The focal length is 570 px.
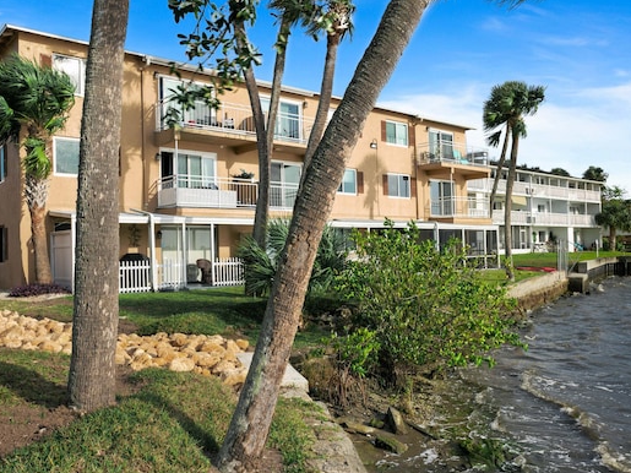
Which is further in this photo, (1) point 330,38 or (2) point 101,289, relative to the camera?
(1) point 330,38

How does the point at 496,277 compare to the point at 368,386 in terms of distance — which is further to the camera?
the point at 496,277

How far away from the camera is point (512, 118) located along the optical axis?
33398mm

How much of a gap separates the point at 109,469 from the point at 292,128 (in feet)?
76.7

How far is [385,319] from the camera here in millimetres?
9407

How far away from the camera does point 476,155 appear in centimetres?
3460

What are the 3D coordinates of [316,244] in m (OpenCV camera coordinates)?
(0.01, 0.06, 4.37)

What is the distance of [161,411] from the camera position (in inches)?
194

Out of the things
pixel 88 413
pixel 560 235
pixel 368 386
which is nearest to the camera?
pixel 88 413

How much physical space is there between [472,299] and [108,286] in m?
6.13

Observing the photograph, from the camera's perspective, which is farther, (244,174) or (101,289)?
(244,174)

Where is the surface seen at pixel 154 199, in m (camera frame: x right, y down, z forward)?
(-6.24, -1.45, 21.88)

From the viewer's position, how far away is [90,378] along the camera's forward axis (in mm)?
4892

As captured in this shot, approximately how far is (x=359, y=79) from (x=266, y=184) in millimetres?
11672

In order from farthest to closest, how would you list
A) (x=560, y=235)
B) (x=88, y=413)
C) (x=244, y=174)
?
(x=560, y=235) > (x=244, y=174) > (x=88, y=413)

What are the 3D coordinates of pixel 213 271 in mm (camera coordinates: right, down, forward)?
(-3833, 1314, 21317)

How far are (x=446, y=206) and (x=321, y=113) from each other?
1950cm

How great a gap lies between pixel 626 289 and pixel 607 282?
5860 millimetres

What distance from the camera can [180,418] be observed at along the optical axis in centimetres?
498

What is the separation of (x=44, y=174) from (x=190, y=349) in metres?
12.0

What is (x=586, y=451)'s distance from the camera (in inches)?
312

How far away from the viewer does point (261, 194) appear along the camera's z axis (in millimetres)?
15820

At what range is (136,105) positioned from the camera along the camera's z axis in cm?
2146
